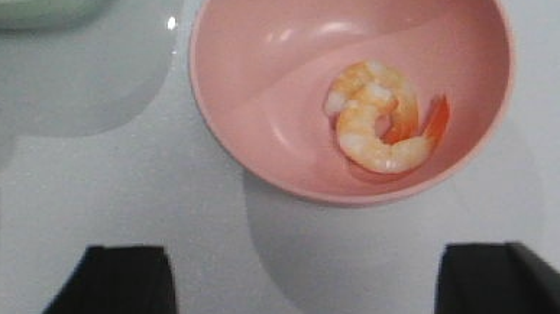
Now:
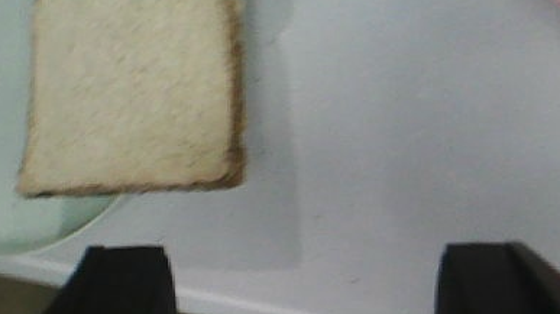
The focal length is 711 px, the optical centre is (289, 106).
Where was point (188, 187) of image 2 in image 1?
out of view
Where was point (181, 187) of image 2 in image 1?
out of view
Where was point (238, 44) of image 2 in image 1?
out of view
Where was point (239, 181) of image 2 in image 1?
out of view
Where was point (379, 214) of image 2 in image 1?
out of view
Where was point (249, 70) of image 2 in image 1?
out of view
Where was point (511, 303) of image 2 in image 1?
on the gripper
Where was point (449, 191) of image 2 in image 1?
out of view
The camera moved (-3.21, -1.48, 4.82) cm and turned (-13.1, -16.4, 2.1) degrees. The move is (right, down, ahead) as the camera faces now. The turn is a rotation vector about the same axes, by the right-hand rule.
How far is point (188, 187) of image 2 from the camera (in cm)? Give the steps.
In image 1: out of view, so can't triangulate
Estimated depth ≈ 28.5 cm
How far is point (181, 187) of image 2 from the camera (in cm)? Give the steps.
In image 1: out of view, so can't triangulate
Estimated depth ≈ 28.6 cm
